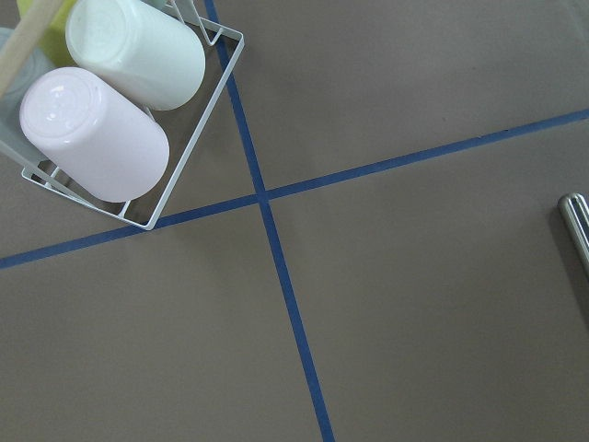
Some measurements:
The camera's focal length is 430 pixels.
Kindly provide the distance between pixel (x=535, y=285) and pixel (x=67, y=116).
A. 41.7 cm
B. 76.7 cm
A. 41.7 cm
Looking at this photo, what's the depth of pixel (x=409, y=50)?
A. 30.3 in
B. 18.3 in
B. 18.3 in
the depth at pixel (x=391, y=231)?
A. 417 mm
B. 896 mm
A. 417 mm
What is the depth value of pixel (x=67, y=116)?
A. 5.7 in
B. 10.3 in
B. 10.3 in
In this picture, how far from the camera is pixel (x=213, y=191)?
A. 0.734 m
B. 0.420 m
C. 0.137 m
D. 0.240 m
B. 0.420 m
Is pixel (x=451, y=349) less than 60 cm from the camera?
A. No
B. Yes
B. Yes
